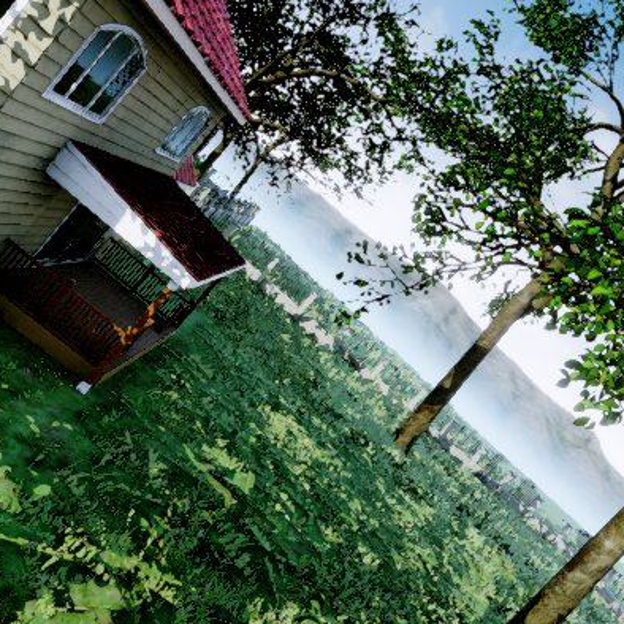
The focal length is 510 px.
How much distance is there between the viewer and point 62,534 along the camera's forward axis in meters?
7.26

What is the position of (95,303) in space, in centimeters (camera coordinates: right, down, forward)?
(-518, -15, 1318)

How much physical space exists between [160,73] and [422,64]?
26.5 feet

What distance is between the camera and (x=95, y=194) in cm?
976

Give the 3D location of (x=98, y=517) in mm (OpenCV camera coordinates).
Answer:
(-3086, 3060, 7755)

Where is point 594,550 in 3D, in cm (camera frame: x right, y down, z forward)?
(577, 487, 945)

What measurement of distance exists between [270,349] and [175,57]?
1409 cm

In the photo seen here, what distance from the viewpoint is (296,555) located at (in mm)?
10801

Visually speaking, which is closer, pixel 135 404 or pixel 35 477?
pixel 35 477

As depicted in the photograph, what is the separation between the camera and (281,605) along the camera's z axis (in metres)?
9.07

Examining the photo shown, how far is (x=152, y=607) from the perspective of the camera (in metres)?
7.22

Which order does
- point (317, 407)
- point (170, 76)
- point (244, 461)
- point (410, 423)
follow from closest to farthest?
point (170, 76) → point (244, 461) → point (317, 407) → point (410, 423)

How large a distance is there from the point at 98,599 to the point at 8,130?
6707 millimetres

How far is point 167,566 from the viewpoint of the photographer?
26.4 ft

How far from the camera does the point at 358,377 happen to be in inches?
1304

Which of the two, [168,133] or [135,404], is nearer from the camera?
[135,404]

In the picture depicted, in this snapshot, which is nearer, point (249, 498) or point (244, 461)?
point (249, 498)

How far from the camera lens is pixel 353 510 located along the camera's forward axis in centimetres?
1491

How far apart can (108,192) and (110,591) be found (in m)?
6.57

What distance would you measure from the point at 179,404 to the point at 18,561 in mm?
6243

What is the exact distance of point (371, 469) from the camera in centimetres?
1916

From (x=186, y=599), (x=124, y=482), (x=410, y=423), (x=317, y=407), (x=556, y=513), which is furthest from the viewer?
(x=556, y=513)

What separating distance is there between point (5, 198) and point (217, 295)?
14913 mm
